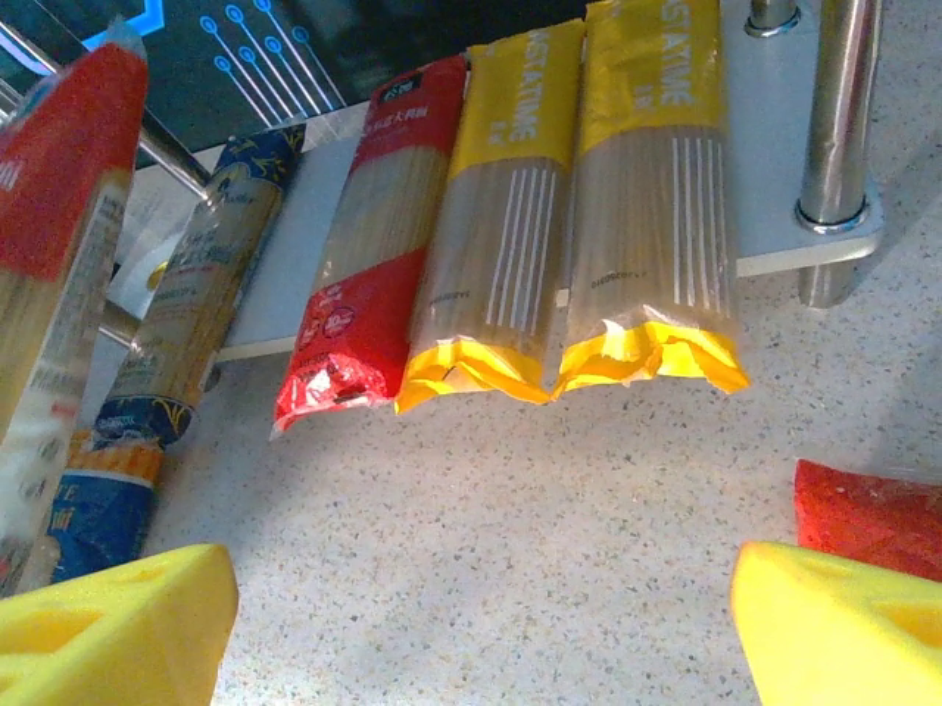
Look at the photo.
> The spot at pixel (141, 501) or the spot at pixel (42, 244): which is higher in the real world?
spot at pixel (42, 244)
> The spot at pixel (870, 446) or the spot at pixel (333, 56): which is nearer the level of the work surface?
spot at pixel (870, 446)
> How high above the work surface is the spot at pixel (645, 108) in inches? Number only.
3.7
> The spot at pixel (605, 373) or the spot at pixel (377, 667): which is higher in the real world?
spot at pixel (605, 373)
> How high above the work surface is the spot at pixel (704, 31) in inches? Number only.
3.4
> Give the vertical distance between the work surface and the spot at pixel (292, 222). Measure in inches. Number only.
2.5
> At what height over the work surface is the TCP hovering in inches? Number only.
8.5
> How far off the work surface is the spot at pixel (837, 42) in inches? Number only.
6.2
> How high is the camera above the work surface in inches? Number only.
12.0
